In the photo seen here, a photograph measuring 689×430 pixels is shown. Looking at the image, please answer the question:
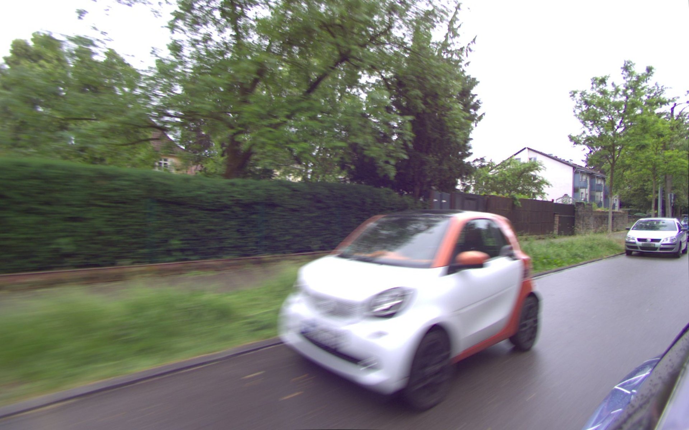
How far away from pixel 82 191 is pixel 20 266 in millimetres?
1549

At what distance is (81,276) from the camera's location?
21.5 ft

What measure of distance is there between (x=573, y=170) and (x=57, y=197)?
206 feet

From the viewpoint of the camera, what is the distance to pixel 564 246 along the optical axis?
12877mm

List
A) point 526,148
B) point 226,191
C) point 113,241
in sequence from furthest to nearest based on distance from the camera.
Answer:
point 526,148 → point 226,191 → point 113,241

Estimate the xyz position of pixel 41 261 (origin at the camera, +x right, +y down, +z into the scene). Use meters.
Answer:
(-5.26, 0.85, 6.28)

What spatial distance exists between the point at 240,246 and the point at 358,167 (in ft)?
27.7

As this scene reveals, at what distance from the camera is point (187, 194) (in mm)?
7717

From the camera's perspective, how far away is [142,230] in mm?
7245

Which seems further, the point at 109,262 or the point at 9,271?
the point at 109,262

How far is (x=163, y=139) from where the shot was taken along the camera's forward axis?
13.0 m

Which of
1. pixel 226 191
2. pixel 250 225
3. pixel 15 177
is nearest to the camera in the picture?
pixel 15 177

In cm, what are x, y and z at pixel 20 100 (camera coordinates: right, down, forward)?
(-851, -282, 949)

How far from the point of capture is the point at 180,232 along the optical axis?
7.74 meters

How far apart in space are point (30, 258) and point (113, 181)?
5.95ft

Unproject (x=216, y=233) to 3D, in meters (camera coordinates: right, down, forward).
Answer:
(-2.87, 0.52, 8.27)

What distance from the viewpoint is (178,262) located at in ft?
25.0

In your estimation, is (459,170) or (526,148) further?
(526,148)

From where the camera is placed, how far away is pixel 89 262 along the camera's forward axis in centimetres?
678

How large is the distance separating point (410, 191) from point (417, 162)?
203 cm

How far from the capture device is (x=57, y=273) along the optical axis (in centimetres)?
631

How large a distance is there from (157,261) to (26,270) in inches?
81.4

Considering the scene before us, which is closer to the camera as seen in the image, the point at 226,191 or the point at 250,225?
the point at 226,191
